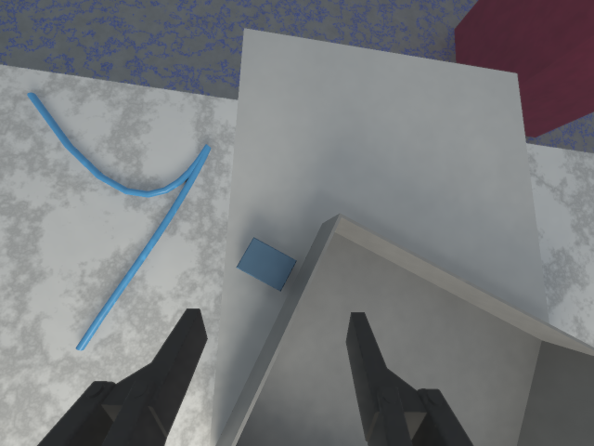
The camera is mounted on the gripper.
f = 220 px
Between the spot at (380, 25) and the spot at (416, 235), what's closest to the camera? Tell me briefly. the spot at (416, 235)
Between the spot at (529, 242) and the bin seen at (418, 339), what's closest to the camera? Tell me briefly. the bin seen at (418, 339)
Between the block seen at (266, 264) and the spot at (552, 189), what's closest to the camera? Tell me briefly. the block seen at (266, 264)
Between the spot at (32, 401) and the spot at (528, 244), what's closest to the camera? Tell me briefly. the spot at (32, 401)
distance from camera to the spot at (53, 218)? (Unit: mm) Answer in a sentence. It's about 225 millimetres away.
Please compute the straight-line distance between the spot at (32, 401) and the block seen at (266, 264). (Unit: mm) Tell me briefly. Approximately 239 millimetres.
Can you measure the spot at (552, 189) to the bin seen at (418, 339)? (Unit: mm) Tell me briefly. About 293 millimetres apart.
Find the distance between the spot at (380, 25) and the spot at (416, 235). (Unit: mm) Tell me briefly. Straight line: 1569 millimetres.
